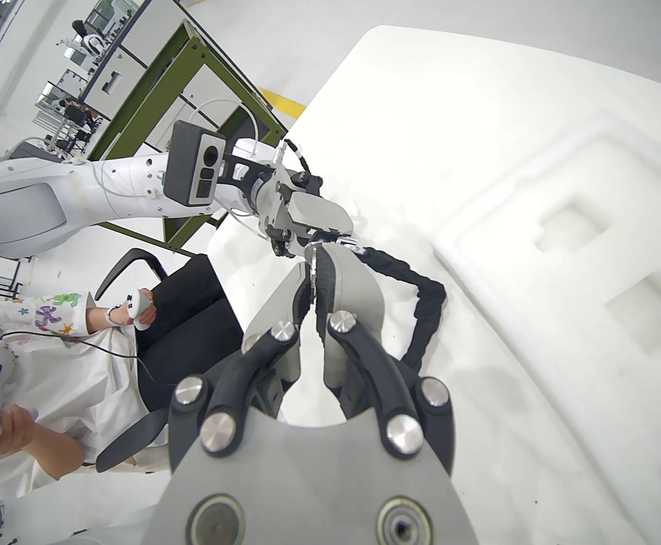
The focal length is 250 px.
Prompt: The surface at 130,256 closer than the tray at 569,257? (Y/N)
Response: N

Prompt: The surface at 242,19 closer than the surface at 154,54? (Y/N)
Response: N

Prompt: The surface at 375,316 closer than the surface at 267,177? (Y/N)
Response: Y

Prompt: The surface at 469,154 closer than the surface at 187,118? (Y/N)
Response: Y

